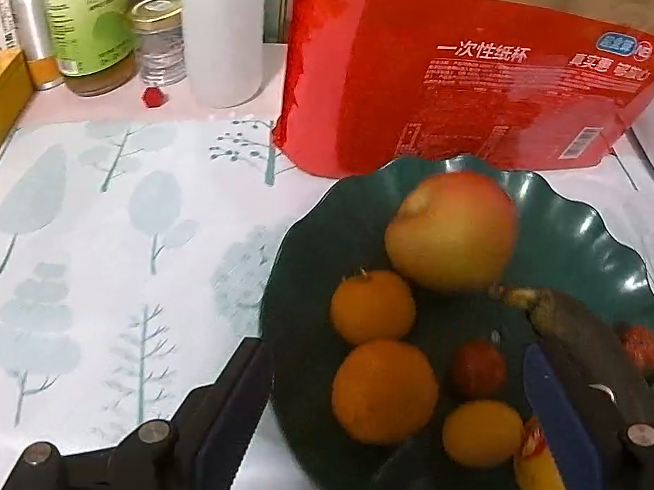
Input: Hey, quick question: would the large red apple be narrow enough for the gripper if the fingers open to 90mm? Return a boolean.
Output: true
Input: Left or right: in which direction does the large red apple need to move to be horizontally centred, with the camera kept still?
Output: left
